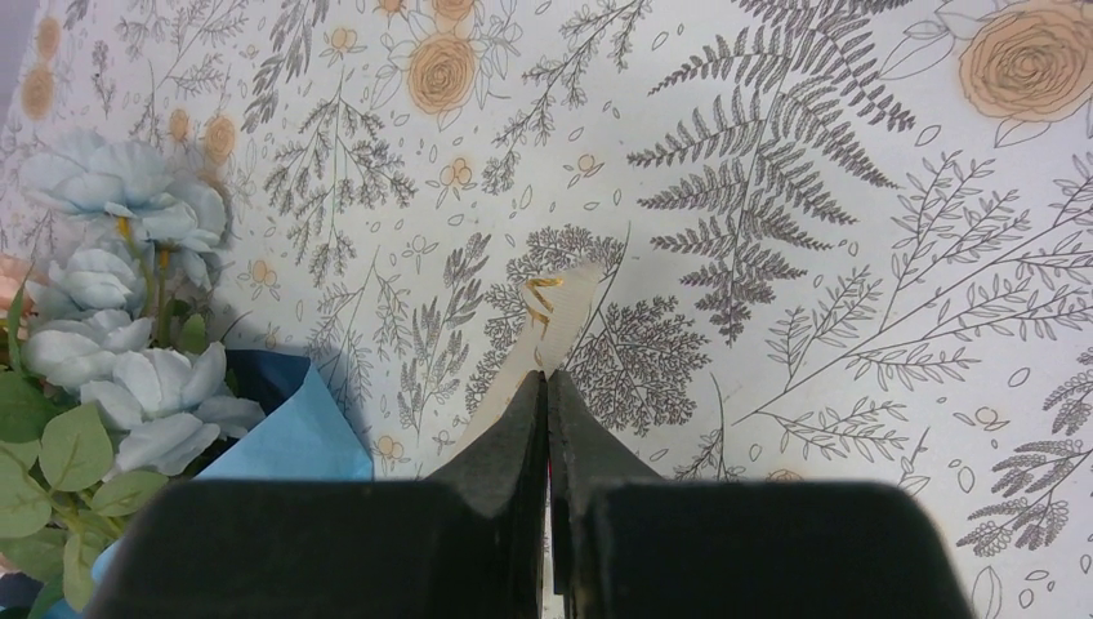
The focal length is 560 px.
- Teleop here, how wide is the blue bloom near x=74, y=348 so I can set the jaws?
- About 2.9 cm.
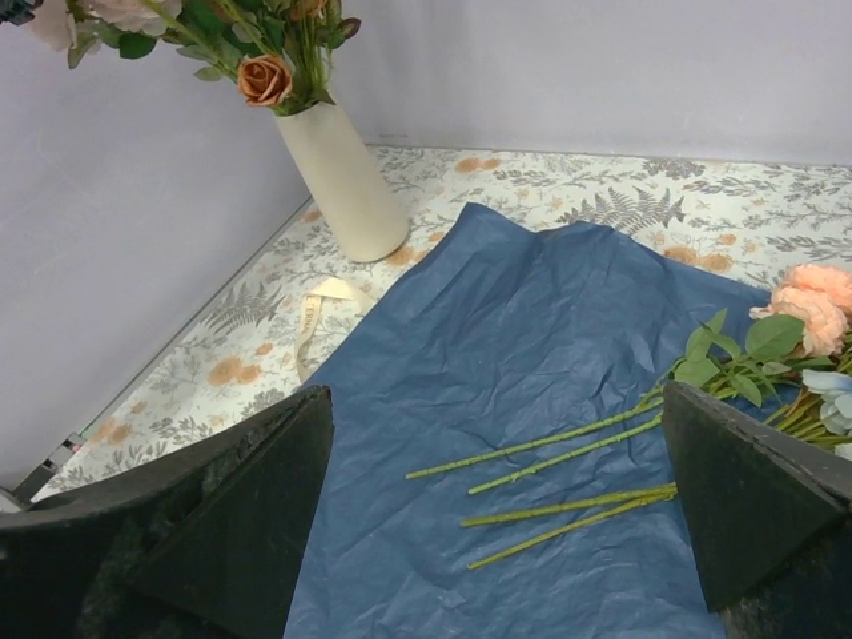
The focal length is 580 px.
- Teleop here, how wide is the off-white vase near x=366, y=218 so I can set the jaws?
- About 8.7 cm.
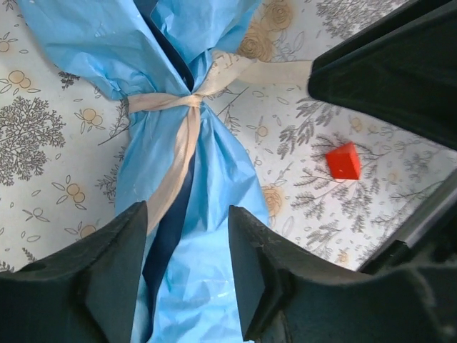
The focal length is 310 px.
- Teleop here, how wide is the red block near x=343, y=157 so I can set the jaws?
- About 2.7 cm.
